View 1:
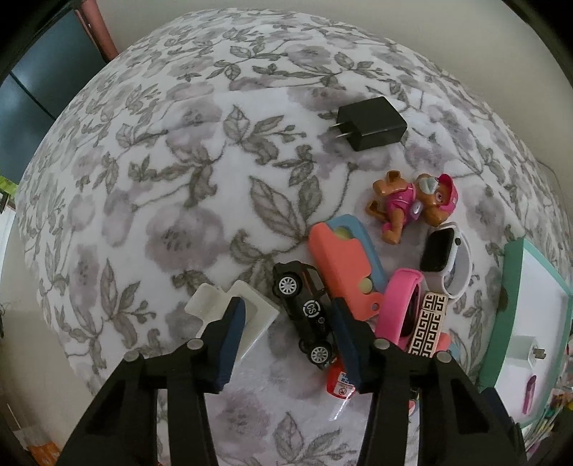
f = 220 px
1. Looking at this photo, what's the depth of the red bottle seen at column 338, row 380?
12.3 cm
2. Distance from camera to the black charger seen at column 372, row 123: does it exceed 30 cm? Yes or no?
no
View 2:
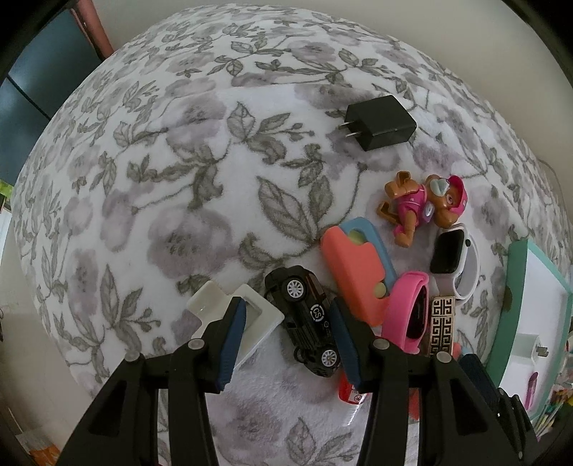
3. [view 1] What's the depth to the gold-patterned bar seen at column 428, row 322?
12.4 cm
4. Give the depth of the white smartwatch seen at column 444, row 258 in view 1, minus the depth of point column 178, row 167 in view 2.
-3.8 cm
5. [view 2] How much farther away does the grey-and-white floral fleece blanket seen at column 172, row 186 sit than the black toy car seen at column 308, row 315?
4.6 cm
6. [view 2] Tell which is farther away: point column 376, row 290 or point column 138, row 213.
point column 138, row 213
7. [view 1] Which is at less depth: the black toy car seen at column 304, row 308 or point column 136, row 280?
the black toy car seen at column 304, row 308
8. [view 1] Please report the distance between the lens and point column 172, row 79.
20.8 cm
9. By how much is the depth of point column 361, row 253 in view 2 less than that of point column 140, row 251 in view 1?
2.6 cm
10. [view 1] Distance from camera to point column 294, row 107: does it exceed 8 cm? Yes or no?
yes
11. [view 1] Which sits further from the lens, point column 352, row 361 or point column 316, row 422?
point column 316, row 422
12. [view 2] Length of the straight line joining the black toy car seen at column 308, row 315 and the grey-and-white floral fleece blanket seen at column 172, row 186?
14.5 cm
